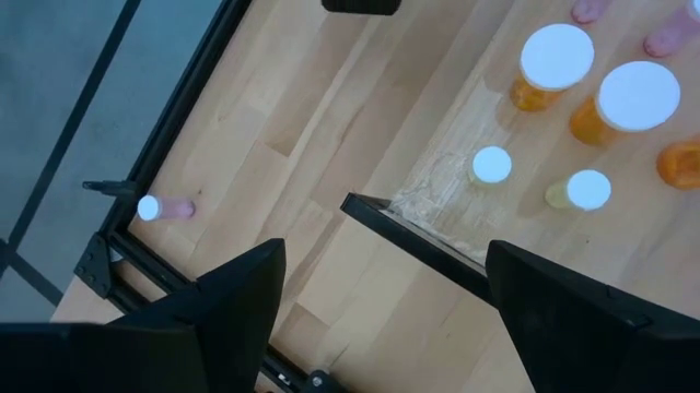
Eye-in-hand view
<question>Turning the picture a quarter turn clockwise, is the stray bottle at pixel (558,54) then above or below the small pink bottle at pixel (679,28)?</question>
<answer>above</answer>
<question>Which direction, right or left in the image, do you nudge the stray bottle at pixel (558,54) to move it farther from the small pink bottle at pixel (679,28)?</question>
<answer>left</answer>
